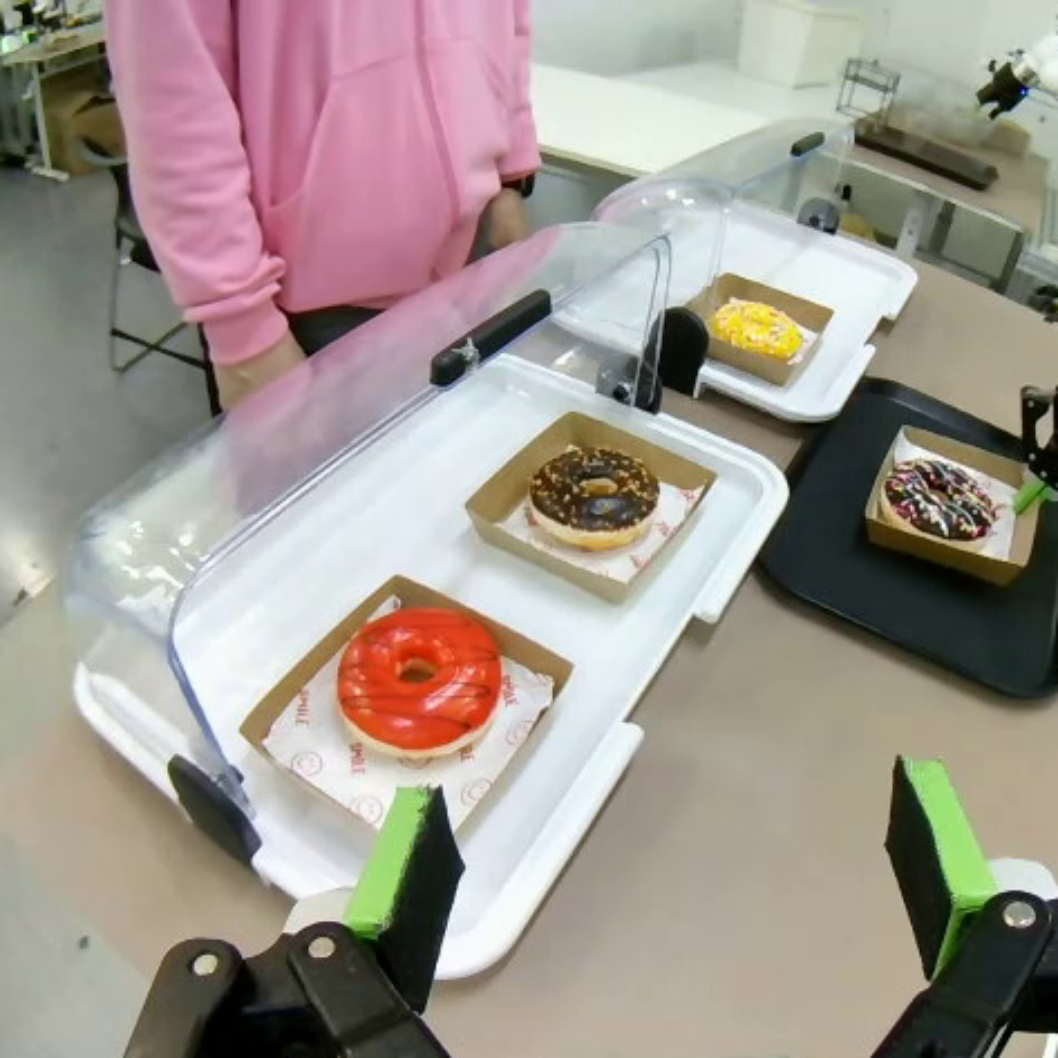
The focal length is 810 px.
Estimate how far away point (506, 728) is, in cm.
44.5
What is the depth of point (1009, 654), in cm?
54.7
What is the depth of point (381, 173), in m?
0.593
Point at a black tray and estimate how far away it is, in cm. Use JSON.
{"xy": [1007, 636], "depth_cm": 56.1}
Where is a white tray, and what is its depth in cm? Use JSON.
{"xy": [385, 515], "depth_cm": 55.7}
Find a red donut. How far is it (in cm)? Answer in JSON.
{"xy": [419, 672], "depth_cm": 43.2}
